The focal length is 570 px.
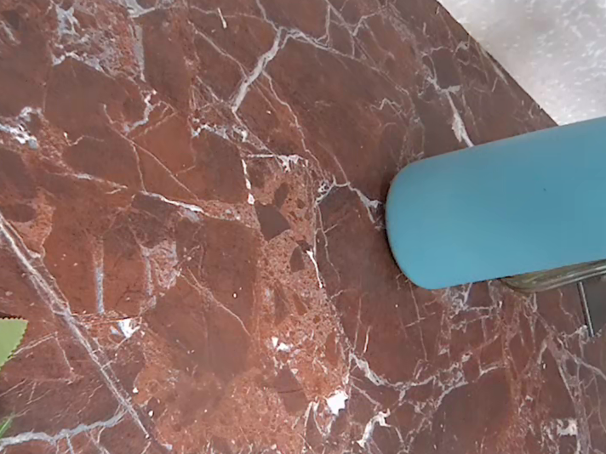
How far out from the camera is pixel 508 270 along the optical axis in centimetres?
43.8

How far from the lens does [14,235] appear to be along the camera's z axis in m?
0.27

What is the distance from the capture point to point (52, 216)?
0.28 m

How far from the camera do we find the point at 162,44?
351mm

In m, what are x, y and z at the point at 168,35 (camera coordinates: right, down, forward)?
(-0.085, -0.109, 0.357)

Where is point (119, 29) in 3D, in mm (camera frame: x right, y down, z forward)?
(-108, -106, 332)

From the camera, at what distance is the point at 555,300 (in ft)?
2.24

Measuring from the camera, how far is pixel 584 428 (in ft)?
2.27

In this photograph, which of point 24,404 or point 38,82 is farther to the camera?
point 38,82

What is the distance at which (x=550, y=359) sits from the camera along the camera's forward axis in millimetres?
655

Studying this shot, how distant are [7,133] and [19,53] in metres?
0.04

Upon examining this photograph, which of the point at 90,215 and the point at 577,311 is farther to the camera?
the point at 577,311

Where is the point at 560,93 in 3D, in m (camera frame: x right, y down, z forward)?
(0.296, -0.143, 0.740)

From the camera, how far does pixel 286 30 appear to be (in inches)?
17.04

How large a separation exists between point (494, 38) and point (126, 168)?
0.47 m

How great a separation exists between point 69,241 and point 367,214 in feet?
0.82

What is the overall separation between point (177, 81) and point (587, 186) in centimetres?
25.7

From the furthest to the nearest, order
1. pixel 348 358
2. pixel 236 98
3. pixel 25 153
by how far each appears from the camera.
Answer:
1. pixel 348 358
2. pixel 236 98
3. pixel 25 153

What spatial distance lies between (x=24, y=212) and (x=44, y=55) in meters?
0.08

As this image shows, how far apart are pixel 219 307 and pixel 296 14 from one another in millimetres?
220

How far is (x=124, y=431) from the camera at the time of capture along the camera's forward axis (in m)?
0.29

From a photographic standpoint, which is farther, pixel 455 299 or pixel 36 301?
pixel 455 299

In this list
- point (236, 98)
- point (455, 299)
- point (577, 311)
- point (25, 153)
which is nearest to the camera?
point (25, 153)
